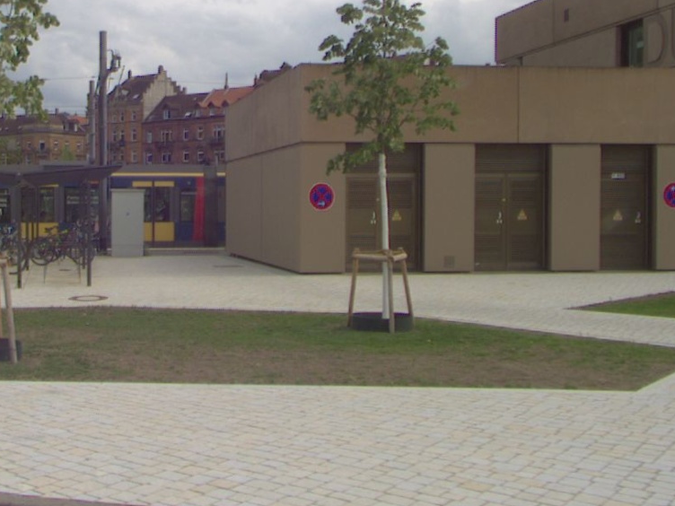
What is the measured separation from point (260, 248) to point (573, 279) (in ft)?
25.3

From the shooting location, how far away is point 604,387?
9.02 metres

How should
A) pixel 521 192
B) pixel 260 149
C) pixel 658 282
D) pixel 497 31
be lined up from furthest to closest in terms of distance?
pixel 497 31, pixel 260 149, pixel 521 192, pixel 658 282

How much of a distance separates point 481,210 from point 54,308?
10587mm

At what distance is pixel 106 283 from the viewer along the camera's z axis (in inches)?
756

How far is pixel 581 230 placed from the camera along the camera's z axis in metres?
22.0

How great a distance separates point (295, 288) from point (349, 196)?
3.48m

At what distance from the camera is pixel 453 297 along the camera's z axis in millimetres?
17127

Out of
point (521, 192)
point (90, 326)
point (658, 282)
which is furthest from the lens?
point (521, 192)

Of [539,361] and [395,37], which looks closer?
[539,361]

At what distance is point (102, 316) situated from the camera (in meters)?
14.9

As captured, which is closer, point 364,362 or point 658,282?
point 364,362

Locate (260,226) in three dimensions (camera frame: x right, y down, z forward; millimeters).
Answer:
(-2098, -685, 23874)

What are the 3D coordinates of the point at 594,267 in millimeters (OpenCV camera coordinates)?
(5655, 304, 22115)

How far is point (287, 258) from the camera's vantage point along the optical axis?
69.5 ft

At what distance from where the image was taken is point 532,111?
21.5 metres

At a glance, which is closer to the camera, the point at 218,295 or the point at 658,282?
the point at 218,295

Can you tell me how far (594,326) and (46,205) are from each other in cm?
2178

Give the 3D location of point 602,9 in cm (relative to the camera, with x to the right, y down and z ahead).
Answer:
(685, -630, 2560)

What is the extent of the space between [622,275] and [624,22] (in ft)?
22.9

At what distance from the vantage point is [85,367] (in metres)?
8.88

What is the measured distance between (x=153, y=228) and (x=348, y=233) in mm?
12912

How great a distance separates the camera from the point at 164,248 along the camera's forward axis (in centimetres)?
3145
